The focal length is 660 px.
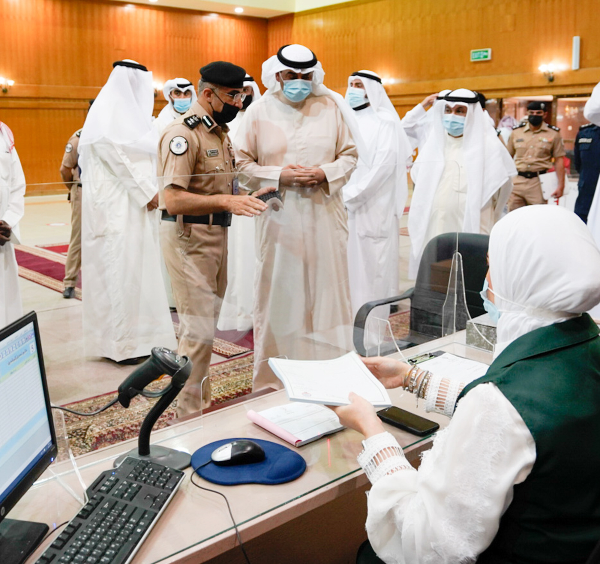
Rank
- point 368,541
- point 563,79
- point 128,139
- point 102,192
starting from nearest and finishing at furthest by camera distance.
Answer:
point 368,541, point 102,192, point 128,139, point 563,79

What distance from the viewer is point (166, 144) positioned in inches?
104

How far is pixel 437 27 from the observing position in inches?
521

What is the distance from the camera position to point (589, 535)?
3.90ft

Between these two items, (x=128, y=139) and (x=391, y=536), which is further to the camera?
(x=128, y=139)

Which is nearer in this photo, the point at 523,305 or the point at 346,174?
the point at 523,305

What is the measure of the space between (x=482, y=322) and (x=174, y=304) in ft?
3.63

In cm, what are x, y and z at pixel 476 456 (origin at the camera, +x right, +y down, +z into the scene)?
(31, 31, 116)

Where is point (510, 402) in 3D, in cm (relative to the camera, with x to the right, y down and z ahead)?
(37, 21, 117)

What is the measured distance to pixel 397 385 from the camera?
186 centimetres

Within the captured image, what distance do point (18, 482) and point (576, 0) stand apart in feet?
39.2

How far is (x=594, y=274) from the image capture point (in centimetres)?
123

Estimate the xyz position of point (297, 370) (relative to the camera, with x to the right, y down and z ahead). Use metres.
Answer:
(-0.01, 0.24, 1.77)

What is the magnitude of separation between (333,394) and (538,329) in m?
0.56

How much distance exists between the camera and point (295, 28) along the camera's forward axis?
1642 cm

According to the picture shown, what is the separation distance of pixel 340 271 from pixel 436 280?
438 mm

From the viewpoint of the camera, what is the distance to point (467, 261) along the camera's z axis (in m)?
3.22

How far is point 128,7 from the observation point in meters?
15.0

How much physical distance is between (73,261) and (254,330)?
0.77 m

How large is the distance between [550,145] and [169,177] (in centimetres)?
713

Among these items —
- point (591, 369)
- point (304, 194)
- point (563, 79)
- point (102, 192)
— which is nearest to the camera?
point (591, 369)

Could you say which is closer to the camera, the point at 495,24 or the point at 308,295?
the point at 308,295

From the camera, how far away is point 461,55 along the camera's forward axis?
12.8 metres
